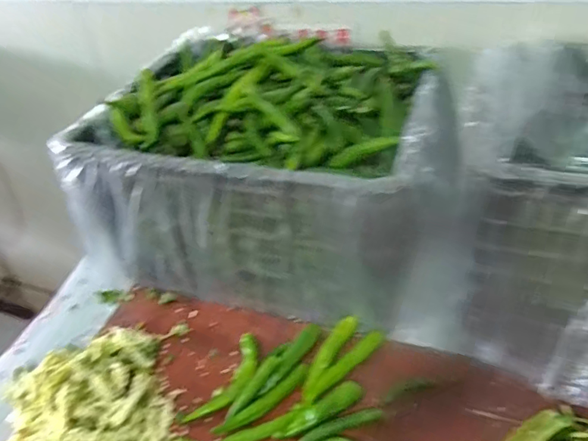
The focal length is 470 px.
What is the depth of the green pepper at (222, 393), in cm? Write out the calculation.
Endpoints: (251, 333), (185, 423)
Real size ~ 14.0 cm
Apparent size = sqrt((251 - 185)**2 + (423 - 333)**2) = 112 px
Distance from the camera = focal length * real size / apparent size = 470 * 14.0 / 112 = 58.8 cm
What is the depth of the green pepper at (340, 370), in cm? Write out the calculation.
Endpoints: (306, 399), (382, 333)
Real size ~ 12.7 cm
Apparent size = sqrt((382 - 306)**2 + (399 - 333)**2) = 101 px
Distance from the camera = focal length * real size / apparent size = 470 * 12.7 / 101 = 59.1 cm
